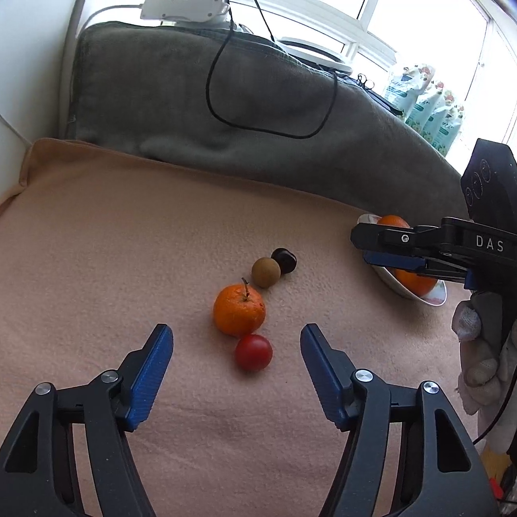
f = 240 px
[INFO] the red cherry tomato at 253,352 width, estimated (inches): 1.0
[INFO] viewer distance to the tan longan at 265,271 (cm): 20.3
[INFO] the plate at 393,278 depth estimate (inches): 9.3
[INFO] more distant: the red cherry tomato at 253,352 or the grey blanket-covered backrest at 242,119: grey blanket-covered backrest
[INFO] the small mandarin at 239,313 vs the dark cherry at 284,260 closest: small mandarin
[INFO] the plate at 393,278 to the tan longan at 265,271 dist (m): 0.157
